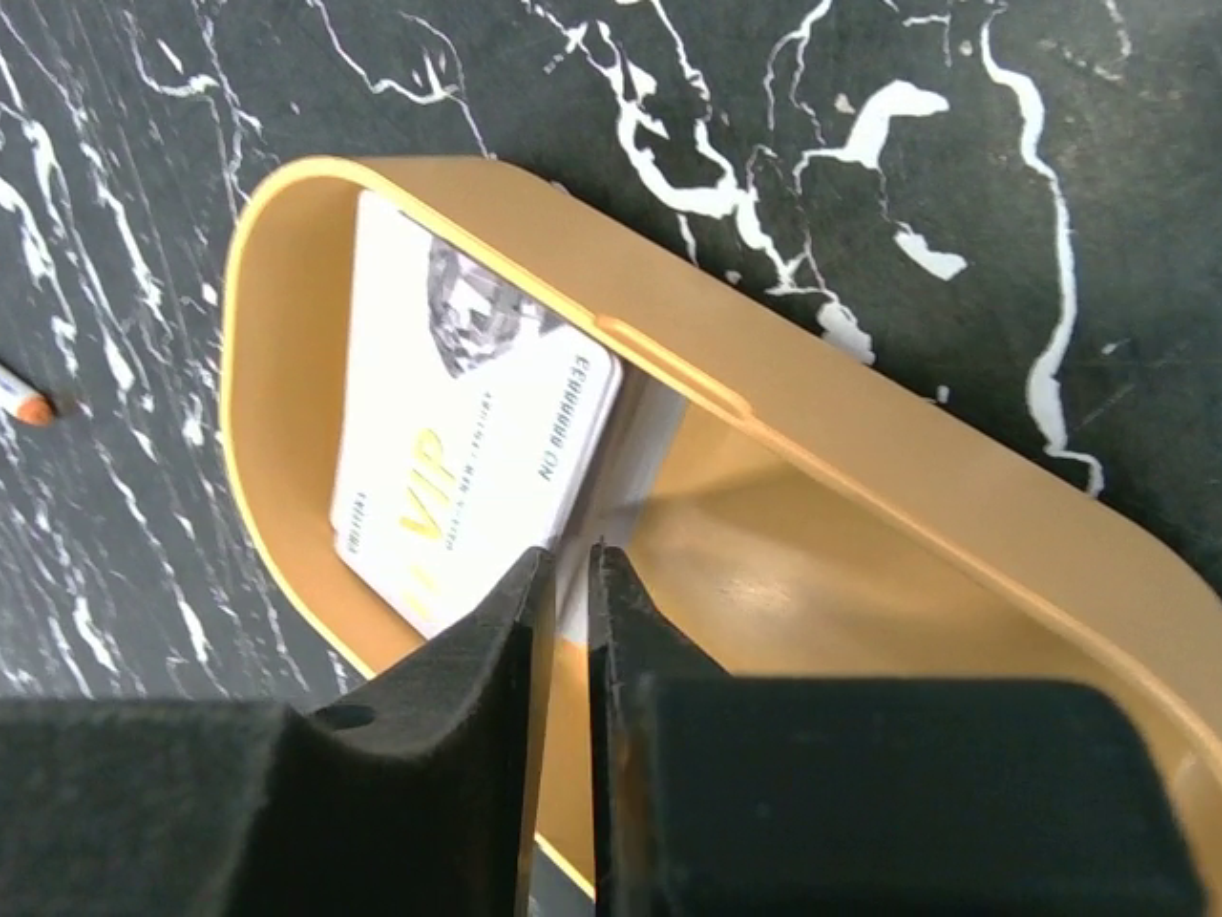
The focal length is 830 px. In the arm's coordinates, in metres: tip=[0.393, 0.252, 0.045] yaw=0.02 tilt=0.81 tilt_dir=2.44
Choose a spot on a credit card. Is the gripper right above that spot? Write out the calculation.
Credit card: at (482, 383)
Going straight down, the gripper lands at: (621, 533)
Gap right in the picture ≈ -0.017 m
Gap up in the picture ≈ 0.031 m
Picture right, in the arm's axes = (cos(yaw), sin(yaw)) = (cos(0.02), sin(0.02)) = (1.000, 0.020)
Picture up, in the arm's axes = (-sin(yaw), cos(yaw)) = (-0.020, 1.000)
Move = gap right · picture right + gap up · picture up = -0.017 · (1.000, 0.020) + 0.031 · (-0.020, 1.000) = (-0.018, 0.031) m
Target = tip + move = (0.393, 0.252) + (-0.018, 0.031) = (0.375, 0.283) m
Length of the move = √((-0.018)² + 0.031²) = 0.036 m
Lined up (within 0.02 m)? 0.036 ≥ 0.02, so no
